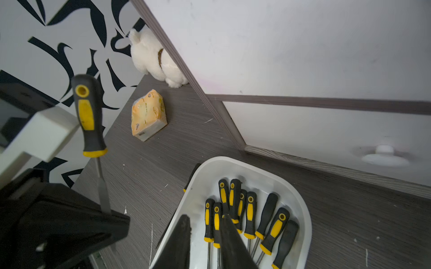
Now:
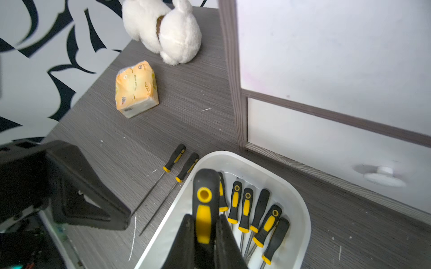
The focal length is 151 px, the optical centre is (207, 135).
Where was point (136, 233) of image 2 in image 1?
[152, 247]
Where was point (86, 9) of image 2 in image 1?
[107, 60]
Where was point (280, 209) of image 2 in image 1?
[288, 212]
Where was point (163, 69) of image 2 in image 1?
[169, 93]
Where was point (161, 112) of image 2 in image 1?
[170, 131]
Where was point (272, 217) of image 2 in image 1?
[279, 221]
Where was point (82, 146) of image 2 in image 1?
[110, 171]
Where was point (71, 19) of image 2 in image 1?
[97, 70]
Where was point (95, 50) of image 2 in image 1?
[117, 90]
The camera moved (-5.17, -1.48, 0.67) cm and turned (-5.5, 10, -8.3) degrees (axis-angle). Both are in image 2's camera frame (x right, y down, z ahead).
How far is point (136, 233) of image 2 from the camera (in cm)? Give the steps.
Match in image 1: (152, 247)
Lens distortion: small, but non-square pixels can throw off triangulation
Depth by eye ~ 28.5 cm
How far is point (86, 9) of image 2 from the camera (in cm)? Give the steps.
Match in image 1: (107, 60)
Lens distortion: small, but non-square pixels can throw off triangulation
Depth by eye ~ 47.7 cm
